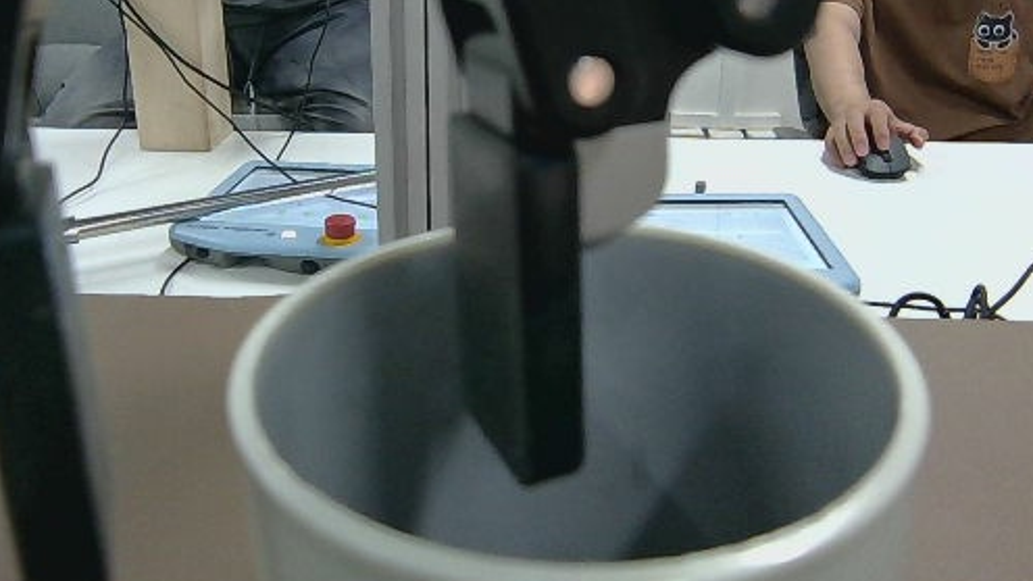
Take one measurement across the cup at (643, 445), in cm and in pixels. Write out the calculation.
Physical size ~ 7.3 cm
Edges: (238, 445), (923, 445)
Size in pixels = 923 - 238 = 685 px
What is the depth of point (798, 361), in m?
0.138
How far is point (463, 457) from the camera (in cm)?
15.5
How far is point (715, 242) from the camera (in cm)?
14.7
